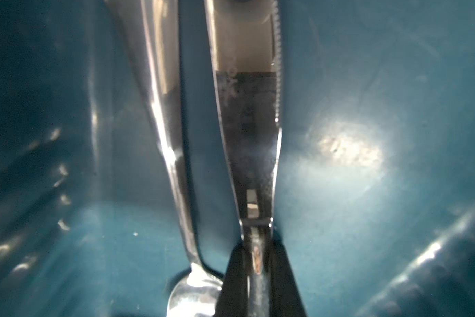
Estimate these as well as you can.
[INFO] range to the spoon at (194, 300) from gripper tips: 39 millimeters.
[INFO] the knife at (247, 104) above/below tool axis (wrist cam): 65 millimeters up.
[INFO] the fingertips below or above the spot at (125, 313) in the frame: Above.
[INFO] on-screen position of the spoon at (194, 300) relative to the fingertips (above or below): Below.
